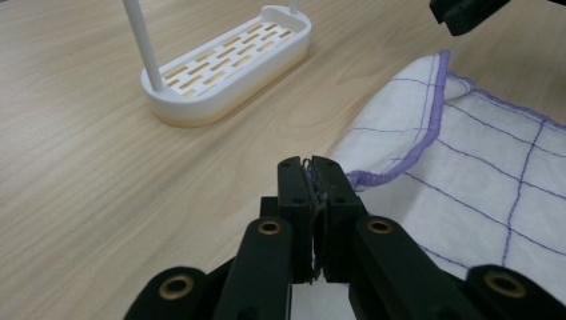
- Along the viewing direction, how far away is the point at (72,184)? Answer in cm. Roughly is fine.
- 18 centimetres
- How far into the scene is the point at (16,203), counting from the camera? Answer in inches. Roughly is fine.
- 7 inches
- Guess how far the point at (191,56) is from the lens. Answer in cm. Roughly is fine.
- 24 centimetres
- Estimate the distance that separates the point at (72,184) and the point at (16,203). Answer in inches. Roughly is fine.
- 1 inch
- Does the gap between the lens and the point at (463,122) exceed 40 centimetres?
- no
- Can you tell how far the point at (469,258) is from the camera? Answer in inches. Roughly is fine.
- 7 inches
